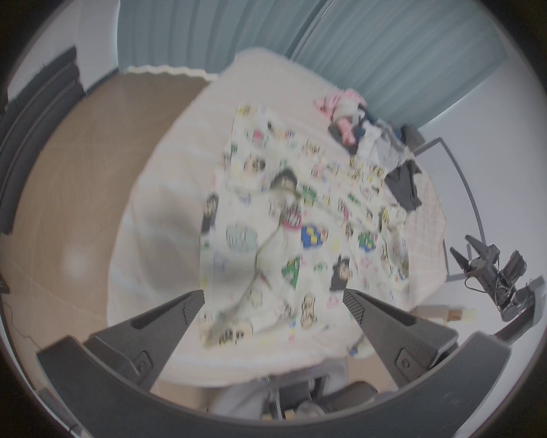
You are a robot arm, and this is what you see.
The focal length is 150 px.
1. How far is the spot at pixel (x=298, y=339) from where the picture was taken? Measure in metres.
approximately 0.180 m
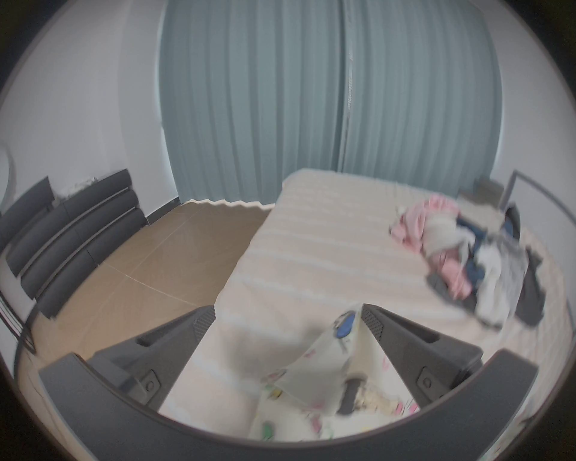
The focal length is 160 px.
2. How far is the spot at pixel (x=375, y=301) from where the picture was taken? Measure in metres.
approximately 0.229 m
